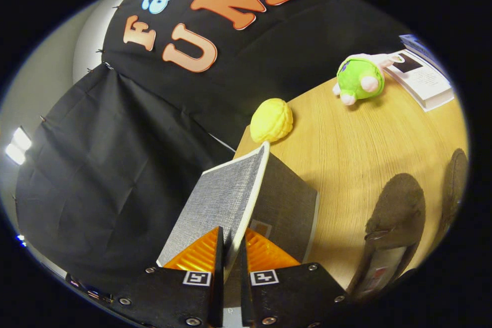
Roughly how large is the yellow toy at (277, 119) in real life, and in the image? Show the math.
True span ~ 13.6 cm
Opposite edges: (250, 122), (293, 118)
Span in the image = sqrt((293 - 250)**2 + (122 - 118)**2) = 43 px
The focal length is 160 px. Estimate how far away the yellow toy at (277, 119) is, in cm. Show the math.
Depth = focal length * true span / span in the image = 160 * 13.6 / 43 = 50.6 cm
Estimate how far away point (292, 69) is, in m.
0.561
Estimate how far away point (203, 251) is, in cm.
9.8
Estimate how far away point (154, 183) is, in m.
0.870
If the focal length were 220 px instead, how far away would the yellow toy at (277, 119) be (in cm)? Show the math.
Depth = focal length * true span / span in the image = 220 * 13.6 / 43 = 69.6 cm
